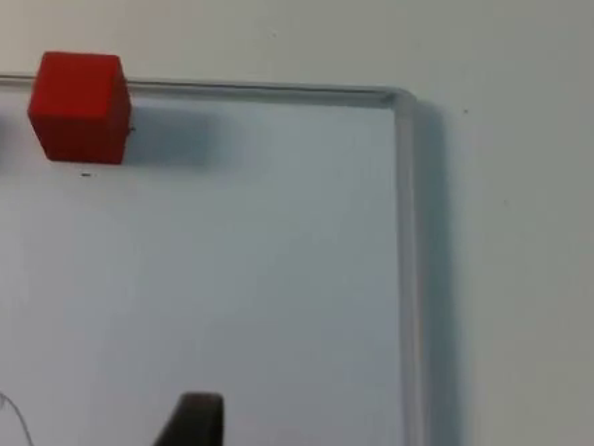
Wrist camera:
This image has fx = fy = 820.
Need depth of the point at (356, 109) from the camera.
=> Approx. 549 mm
Give the depth of the point at (492, 97) relative to the camera.
=> Approx. 558 mm
In this picture, how far from the camera is the point at (340, 426)?
=> Approx. 446 mm
What's the depth of the point at (160, 254) in this frame?
=> Approx. 496 mm
Quick one: depth of the point at (551, 3)?
=> Approx. 598 mm
distance camera the point at (203, 341)
=> Approx. 469 mm
The point at (575, 77): more than 1300 mm from the lens or not? Reply YES or NO.
=> NO
how far is it the point at (551, 3) to the point at (160, 254)
=> Approx. 332 mm
